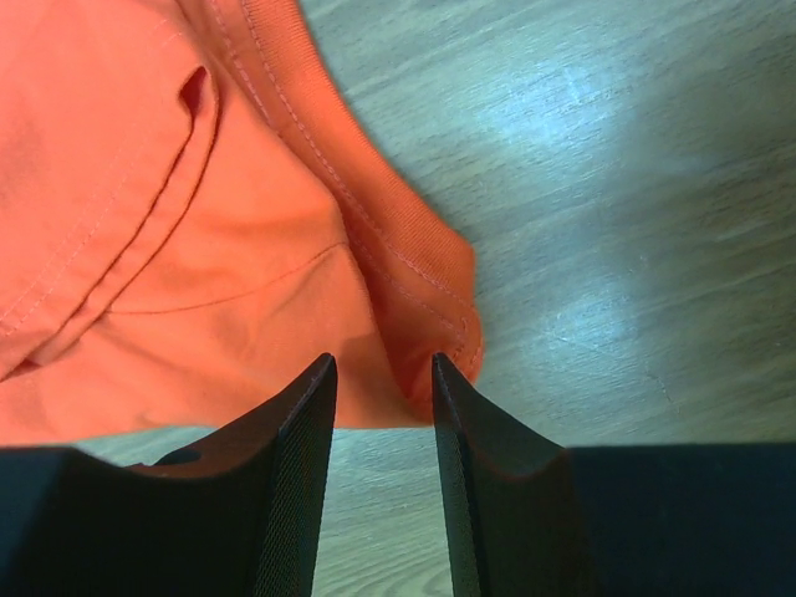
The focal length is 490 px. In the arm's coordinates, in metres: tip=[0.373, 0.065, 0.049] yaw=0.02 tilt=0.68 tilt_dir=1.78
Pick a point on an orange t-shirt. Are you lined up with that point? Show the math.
Orange t-shirt: at (208, 230)
Going straight down, the gripper lands at: (397, 336)
Offset right in the image ≈ -0.068 m
Offset up in the image ≈ 0.039 m
Image right, in the arm's axes = (cos(yaw), sin(yaw)) = (cos(0.02), sin(0.02)) = (1.000, 0.020)
Image up, in the arm's axes = (-sin(yaw), cos(yaw)) = (-0.020, 1.000)
Move = offset right × image right + offset up × image up = -0.068 × (1.000, 0.020) + 0.039 × (-0.020, 1.000) = (-0.069, 0.038) m
Goal = tip + move = (0.373, 0.065) + (-0.069, 0.038) = (0.304, 0.103) m
Length of the move = √((-0.069)² + 0.038²) = 0.079 m
Lined up (within 0.02 m)? 0.079 ≥ 0.02, so no
